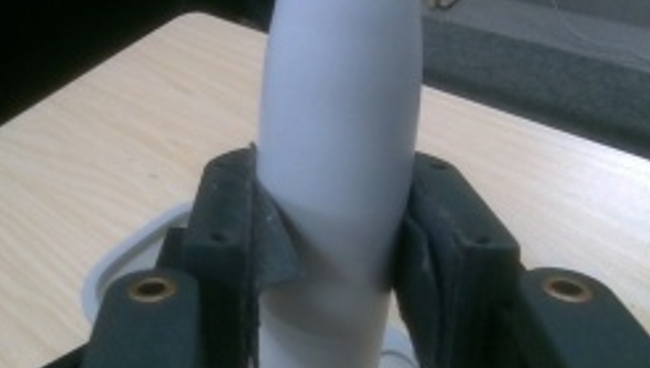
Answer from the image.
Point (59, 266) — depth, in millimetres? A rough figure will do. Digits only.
386
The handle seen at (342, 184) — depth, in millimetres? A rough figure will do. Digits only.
85
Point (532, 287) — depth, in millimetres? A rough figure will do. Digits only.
72
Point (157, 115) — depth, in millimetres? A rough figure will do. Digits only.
497
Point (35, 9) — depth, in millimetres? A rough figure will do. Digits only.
845
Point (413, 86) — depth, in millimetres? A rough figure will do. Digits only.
84
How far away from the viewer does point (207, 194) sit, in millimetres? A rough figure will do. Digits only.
85
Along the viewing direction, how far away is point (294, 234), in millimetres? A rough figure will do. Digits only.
90
